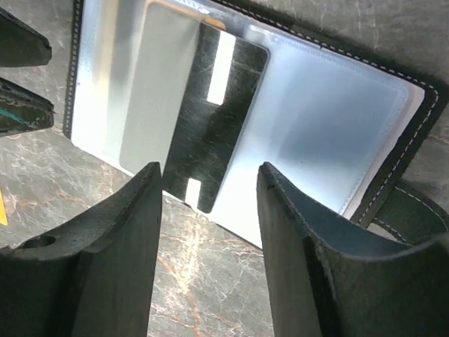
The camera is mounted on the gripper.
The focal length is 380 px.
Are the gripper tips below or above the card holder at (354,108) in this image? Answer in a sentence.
In the image, the gripper tips are below the card holder at (354,108).
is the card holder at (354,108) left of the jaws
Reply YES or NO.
NO
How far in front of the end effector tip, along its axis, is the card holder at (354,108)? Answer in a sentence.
Only counting the approach direction, the card holder at (354,108) is forward of the fingertip plane by 0.010 m.
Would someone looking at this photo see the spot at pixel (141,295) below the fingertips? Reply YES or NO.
YES.
